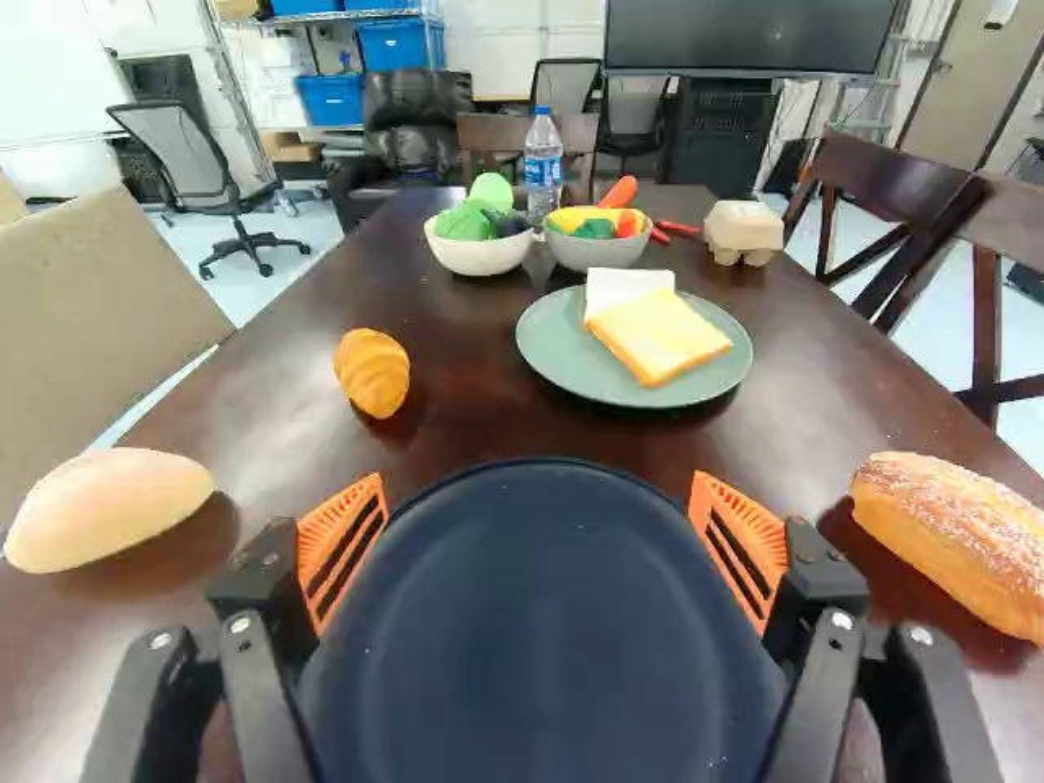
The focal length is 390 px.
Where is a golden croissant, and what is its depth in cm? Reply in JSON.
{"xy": [374, 374], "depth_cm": 35.8}
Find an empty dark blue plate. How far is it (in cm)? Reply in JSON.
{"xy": [539, 637], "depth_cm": 22.1}
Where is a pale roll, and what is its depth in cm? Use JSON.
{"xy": [108, 511], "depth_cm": 23.6}
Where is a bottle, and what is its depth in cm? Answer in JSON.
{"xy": [542, 162], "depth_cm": 63.1}
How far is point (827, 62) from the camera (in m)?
2.409
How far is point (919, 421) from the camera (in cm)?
35.5
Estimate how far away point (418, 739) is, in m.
0.185
